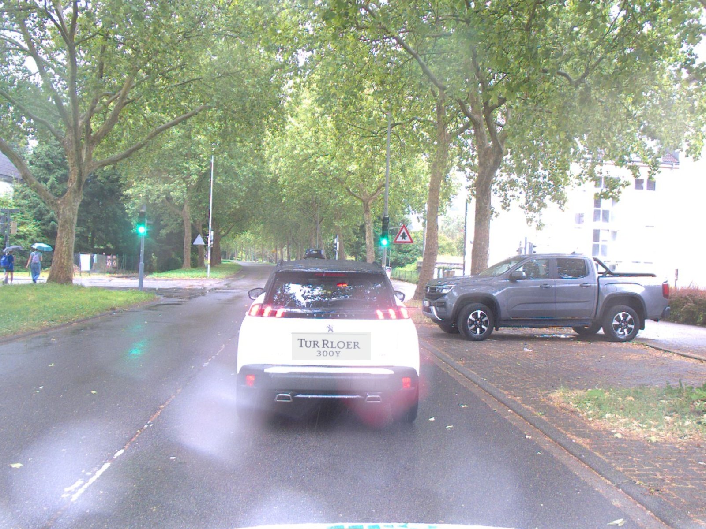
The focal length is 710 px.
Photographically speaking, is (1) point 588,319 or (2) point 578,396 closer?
(2) point 578,396

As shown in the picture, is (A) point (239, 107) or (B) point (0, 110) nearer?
(A) point (239, 107)

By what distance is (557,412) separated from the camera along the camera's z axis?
24.6 feet

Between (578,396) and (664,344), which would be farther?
(664,344)

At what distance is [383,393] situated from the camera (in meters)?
6.30

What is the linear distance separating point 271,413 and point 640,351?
31.5 feet

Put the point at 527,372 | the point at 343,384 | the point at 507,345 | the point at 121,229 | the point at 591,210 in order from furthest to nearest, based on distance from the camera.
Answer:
the point at 121,229 → the point at 591,210 → the point at 507,345 → the point at 527,372 → the point at 343,384

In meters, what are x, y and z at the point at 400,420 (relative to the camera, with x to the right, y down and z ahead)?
(0.43, 1.33, 6.38)

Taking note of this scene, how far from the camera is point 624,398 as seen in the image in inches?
308

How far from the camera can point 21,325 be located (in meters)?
14.0

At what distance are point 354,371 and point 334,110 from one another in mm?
27506

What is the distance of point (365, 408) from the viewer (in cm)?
634

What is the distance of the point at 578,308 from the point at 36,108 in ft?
81.8

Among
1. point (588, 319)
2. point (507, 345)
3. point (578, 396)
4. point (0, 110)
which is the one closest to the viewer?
point (578, 396)

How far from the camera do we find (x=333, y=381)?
6277 mm

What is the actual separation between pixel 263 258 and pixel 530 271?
11.6 m

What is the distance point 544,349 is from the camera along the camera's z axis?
13456 mm

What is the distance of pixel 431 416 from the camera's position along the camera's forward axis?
20.7 ft

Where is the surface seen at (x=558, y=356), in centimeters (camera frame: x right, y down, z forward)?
(355, 152, 1236)

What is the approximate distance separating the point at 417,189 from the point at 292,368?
127 ft

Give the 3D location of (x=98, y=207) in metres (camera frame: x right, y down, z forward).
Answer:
(-22.71, -4.82, 63.33)

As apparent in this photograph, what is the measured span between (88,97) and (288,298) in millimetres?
27592

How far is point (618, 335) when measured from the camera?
606 inches
